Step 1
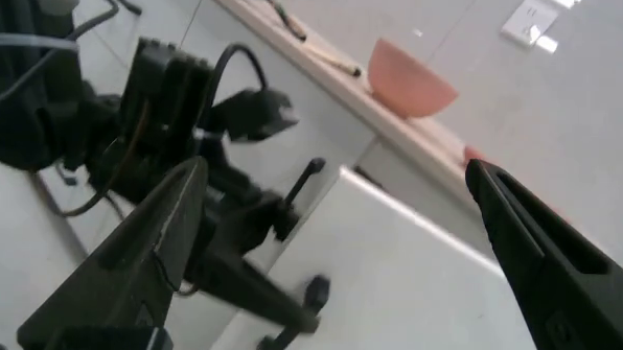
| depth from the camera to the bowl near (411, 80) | 45.9 centimetres |
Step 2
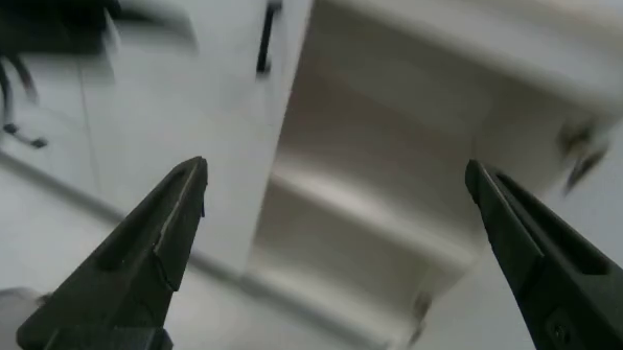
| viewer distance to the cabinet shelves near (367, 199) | 60.4 centimetres |
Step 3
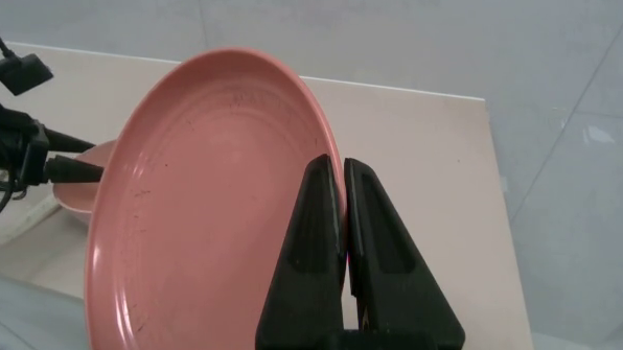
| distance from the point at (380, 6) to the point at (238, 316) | 63.8 centimetres |
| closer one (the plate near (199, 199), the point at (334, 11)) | The plate near (199, 199) |
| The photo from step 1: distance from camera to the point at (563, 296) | 7.4 centimetres |
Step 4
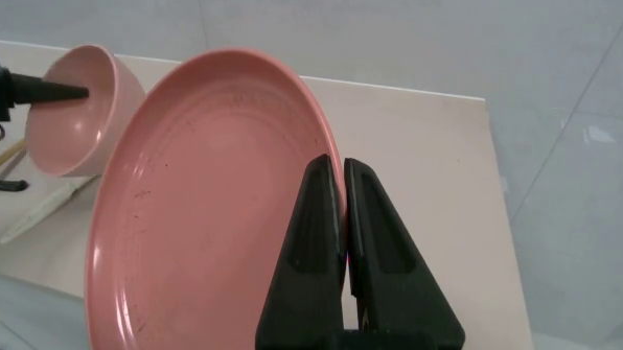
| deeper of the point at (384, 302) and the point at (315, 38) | The point at (315, 38) |
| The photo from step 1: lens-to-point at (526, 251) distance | 8.7 centimetres |
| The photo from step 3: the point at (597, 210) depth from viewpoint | 78.1 centimetres |
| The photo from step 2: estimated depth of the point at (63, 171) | 86.8 centimetres |
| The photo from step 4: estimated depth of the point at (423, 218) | 47.0 centimetres |
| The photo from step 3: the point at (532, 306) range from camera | 104.1 centimetres |
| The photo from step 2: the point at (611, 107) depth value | 37.8 centimetres |
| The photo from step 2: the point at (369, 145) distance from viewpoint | 71.9 centimetres |
